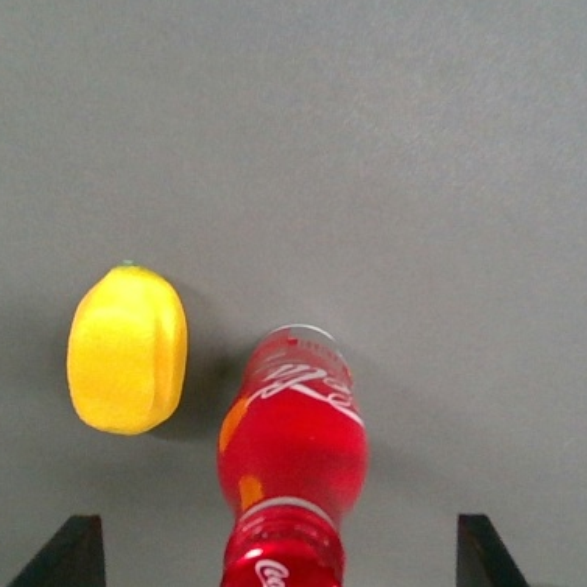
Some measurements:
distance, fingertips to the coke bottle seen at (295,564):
4 centimetres
